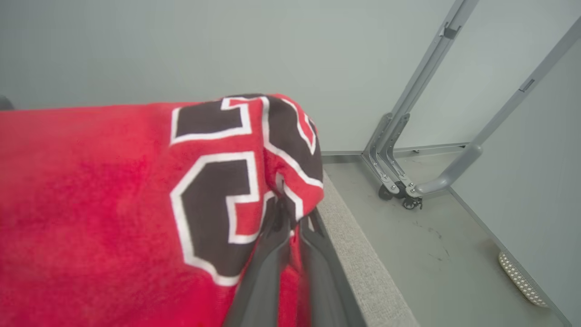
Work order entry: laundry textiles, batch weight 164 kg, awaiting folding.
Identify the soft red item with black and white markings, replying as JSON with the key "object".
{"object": "cloth"}

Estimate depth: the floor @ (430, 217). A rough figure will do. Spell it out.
Seventy-six centimetres

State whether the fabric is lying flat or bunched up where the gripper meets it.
Bunched up

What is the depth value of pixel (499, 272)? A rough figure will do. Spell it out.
Sixty-seven centimetres

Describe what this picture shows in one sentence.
A dark gripper is at a red cloth with black and white lettering-like shapes, with a grey floor, a pale wall and a metal frame on wheels in the background.

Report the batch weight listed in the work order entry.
The listed batch weight is 164 kg.

